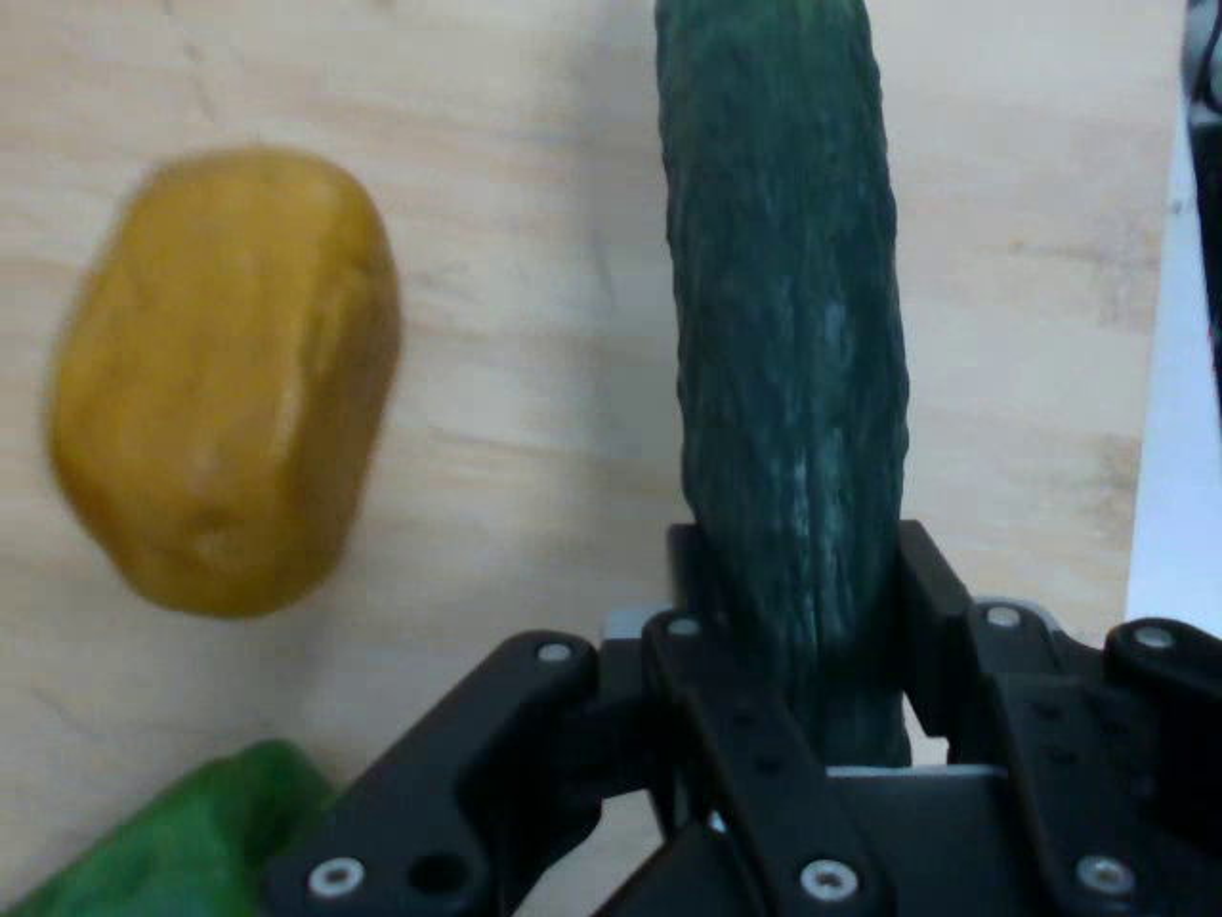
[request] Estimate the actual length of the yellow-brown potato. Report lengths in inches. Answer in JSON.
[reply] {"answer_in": 3.3}
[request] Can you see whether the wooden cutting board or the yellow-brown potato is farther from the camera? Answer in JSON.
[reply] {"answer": "wooden cutting board"}
